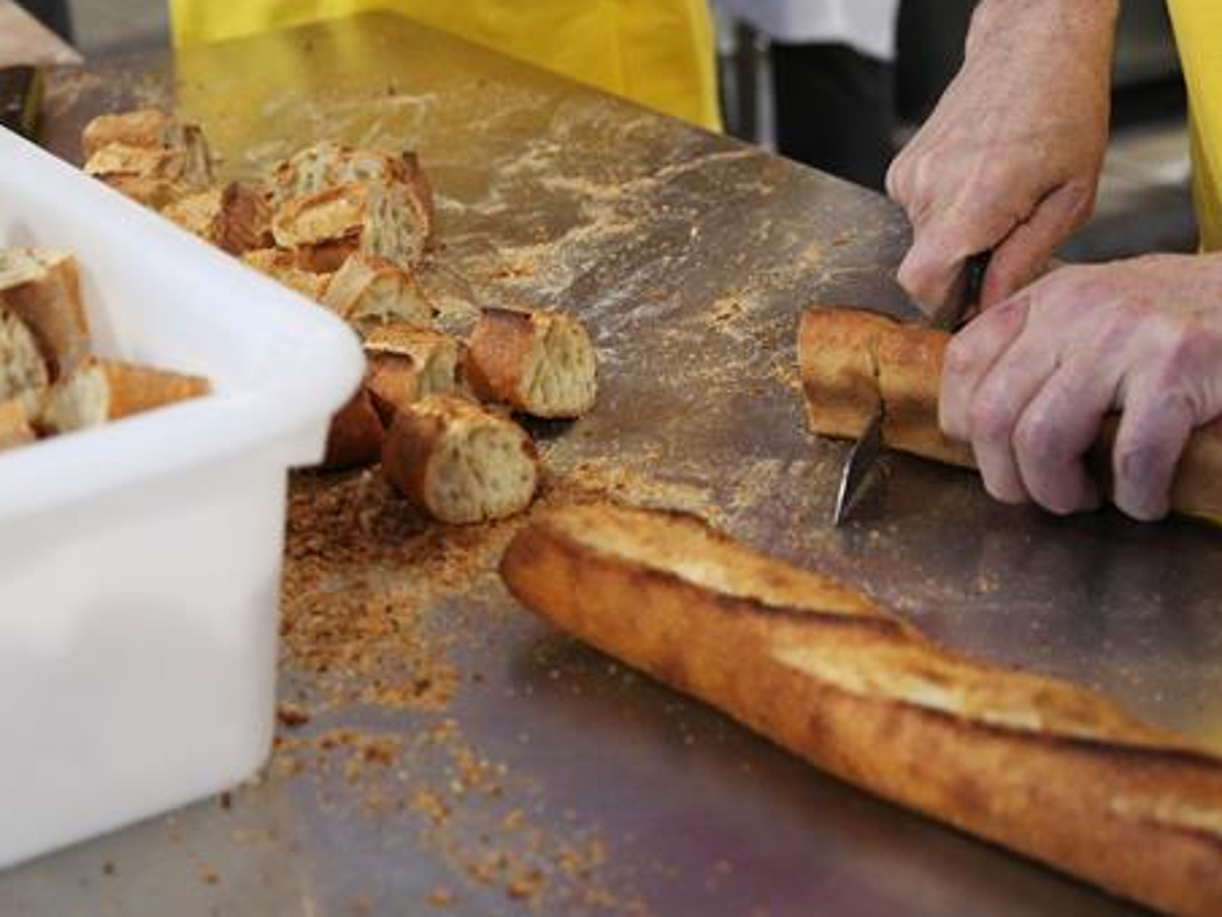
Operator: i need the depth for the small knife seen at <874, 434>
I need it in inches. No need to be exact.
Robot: 51 inches
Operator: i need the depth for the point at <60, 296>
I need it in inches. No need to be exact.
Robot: 46 inches
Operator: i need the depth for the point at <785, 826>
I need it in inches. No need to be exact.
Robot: 44 inches
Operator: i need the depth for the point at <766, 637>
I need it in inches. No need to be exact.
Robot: 44 inches
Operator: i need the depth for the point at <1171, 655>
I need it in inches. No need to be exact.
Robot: 47 inches
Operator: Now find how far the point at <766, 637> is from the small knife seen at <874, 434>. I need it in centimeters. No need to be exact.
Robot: 18 centimeters
